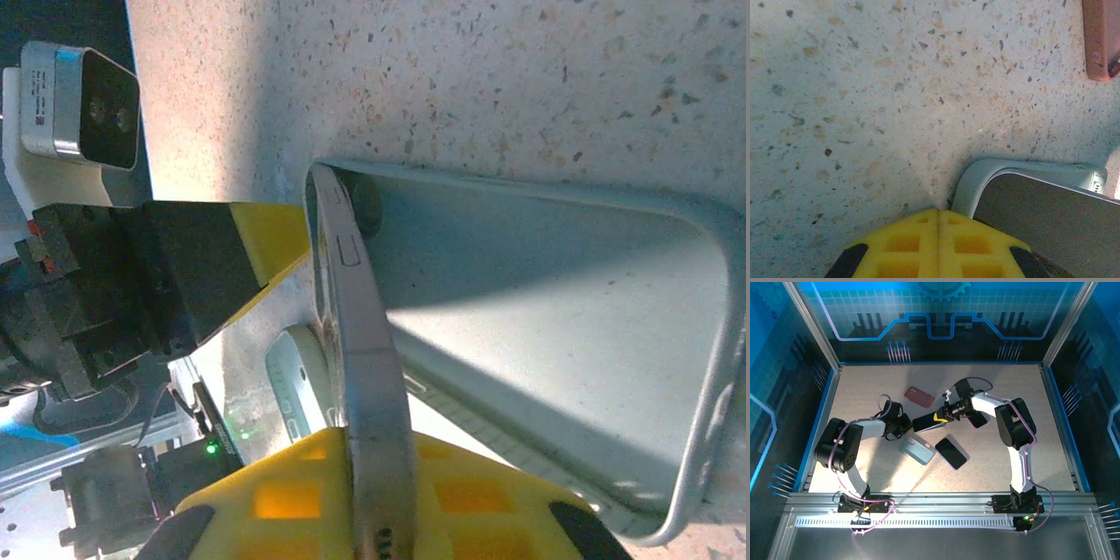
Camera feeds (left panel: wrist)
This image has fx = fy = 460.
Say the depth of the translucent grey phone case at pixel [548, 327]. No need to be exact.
0.11 metres
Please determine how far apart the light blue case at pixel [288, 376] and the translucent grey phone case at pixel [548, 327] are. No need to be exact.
0.19 metres
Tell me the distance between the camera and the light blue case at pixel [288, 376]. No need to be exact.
0.27 metres
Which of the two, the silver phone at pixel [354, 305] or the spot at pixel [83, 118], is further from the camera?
the spot at pixel [83, 118]
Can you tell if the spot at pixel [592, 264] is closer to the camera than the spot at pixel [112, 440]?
yep
